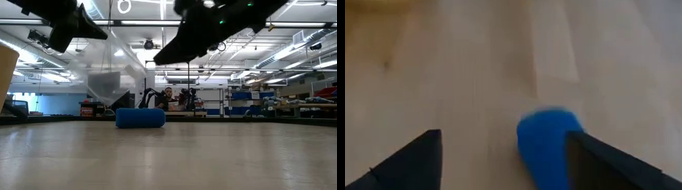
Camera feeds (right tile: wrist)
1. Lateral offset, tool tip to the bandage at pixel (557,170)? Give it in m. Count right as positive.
0.048
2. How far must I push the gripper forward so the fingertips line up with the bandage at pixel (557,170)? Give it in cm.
9.8
